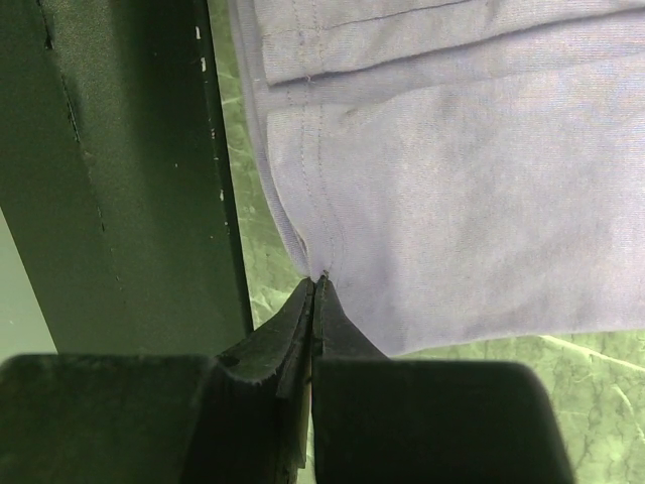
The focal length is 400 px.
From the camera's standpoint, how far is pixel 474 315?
6.68 inches

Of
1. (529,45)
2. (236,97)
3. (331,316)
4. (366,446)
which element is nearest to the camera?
(366,446)

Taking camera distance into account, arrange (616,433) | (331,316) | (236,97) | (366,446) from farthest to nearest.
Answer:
(616,433) → (236,97) → (331,316) → (366,446)

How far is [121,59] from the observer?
0.16 metres

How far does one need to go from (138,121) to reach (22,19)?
5.6cm

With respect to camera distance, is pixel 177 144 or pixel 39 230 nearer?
pixel 177 144

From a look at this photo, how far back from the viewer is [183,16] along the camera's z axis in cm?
14.8

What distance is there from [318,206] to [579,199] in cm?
9.9

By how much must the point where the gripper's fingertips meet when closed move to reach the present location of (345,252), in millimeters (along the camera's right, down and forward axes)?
(11, -13, 17)

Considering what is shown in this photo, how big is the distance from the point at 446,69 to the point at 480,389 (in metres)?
0.13

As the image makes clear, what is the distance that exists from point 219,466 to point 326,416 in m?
0.01

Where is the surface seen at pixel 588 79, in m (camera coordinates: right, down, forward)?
(0.086, -0.054, 0.131)

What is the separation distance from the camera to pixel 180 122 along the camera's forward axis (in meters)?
0.16

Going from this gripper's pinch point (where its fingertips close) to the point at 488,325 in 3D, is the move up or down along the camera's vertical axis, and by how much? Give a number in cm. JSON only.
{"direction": "down", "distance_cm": 1.8}

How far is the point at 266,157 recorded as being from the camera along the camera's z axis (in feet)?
0.52

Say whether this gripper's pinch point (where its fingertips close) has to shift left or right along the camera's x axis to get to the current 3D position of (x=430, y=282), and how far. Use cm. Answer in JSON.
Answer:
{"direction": "right", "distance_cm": 4.8}

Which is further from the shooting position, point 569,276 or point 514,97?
point 569,276

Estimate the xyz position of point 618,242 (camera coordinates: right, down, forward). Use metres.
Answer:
(0.110, 0.001, 0.150)

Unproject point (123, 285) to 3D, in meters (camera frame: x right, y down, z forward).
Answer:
(-0.104, 0.023, 0.198)

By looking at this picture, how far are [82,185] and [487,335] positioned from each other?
194mm

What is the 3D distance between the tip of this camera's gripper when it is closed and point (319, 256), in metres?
0.02

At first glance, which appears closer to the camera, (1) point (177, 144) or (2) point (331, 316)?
(2) point (331, 316)

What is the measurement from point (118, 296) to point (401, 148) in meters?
0.16

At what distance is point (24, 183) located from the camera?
0.600 ft

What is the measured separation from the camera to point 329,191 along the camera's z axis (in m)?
0.16

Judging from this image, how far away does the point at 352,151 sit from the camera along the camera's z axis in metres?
0.15

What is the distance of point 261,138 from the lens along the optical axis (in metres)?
0.16
